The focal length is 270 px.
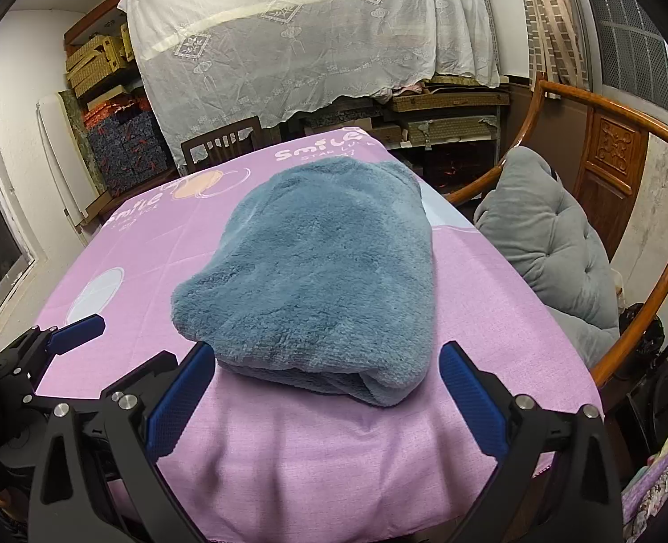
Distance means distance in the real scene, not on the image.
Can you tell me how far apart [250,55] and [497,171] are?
1113mm

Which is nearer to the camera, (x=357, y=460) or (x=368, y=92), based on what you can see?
(x=357, y=460)

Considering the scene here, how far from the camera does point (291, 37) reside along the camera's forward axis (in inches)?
34.80

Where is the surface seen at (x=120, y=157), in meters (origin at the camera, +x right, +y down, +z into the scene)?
(-1.282, -0.686, 1.164)

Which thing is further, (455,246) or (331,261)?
(455,246)

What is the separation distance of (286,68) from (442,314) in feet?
4.159

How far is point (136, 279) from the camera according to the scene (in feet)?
1.179

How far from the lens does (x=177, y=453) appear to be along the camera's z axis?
15.2cm

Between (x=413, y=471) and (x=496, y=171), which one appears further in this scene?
(x=496, y=171)

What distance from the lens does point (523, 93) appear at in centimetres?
96.4

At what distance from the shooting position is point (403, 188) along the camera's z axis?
0.255 metres

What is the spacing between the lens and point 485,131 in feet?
4.004

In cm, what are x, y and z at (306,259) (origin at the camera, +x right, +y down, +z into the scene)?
(-1.8, -0.7, 17.5)

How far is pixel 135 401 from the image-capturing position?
6.0 cm

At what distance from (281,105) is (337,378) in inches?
50.31

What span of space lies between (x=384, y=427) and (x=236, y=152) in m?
1.253

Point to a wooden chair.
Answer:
[606, 163]

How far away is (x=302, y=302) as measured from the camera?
0.487 ft

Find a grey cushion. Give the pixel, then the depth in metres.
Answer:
[553,243], 0.365 metres
